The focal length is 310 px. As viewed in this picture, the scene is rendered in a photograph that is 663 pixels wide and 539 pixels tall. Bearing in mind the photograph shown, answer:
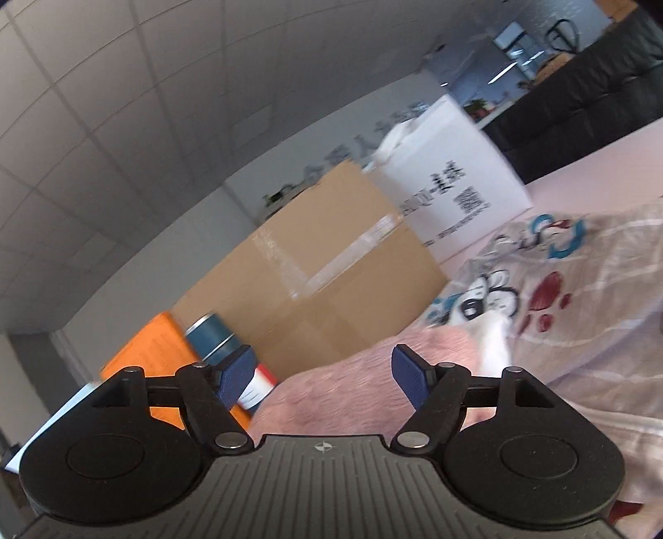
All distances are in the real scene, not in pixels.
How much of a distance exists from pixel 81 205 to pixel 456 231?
2902 millimetres

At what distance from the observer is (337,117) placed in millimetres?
4326

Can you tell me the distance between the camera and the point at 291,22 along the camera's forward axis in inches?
76.99

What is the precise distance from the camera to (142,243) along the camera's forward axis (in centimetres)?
366.8

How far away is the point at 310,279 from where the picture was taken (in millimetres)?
479

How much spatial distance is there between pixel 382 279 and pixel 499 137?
1418mm

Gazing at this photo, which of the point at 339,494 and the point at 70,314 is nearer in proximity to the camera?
the point at 339,494

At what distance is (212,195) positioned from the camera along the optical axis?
404.5 cm

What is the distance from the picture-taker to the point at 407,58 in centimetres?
400.0

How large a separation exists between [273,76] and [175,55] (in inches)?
49.54

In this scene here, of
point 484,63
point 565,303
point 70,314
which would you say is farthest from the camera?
point 484,63

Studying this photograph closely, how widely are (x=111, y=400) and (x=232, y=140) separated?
370.1 centimetres

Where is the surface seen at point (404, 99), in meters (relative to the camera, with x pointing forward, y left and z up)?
(4.540, -1.426, 2.991)

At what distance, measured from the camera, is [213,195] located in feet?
13.29

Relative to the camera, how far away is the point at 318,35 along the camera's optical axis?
7.692 feet

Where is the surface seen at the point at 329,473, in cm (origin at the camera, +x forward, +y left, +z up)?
(4.7, -0.2, -3.6)

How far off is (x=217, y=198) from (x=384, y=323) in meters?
4.05

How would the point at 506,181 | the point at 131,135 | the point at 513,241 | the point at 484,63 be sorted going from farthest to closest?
the point at 484,63, the point at 131,135, the point at 506,181, the point at 513,241

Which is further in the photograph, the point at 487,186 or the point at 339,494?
the point at 487,186

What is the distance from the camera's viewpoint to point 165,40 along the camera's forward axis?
136.7 centimetres

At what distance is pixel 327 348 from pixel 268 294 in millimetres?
127

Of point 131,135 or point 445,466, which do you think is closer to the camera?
point 445,466

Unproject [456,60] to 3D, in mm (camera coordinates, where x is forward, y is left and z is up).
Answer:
(4048, -2371, 3747)
